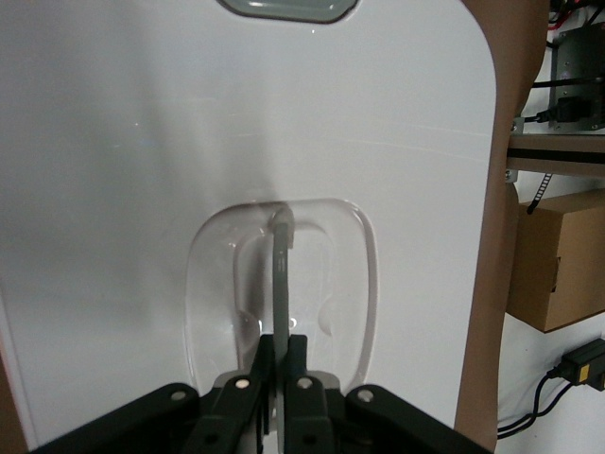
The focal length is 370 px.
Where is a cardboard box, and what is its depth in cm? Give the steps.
Position in the image: (558, 283)
Endpoints: (555, 198), (555, 328)
Apparent size = 328 - 198 = 130 px
Real size ~ 17.7 cm
Depth = focal length * real size / apparent size = 370 * 17.7 / 130 = 50.4 cm
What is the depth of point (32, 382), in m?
0.16
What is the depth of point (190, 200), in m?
0.17
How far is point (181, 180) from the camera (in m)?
0.17
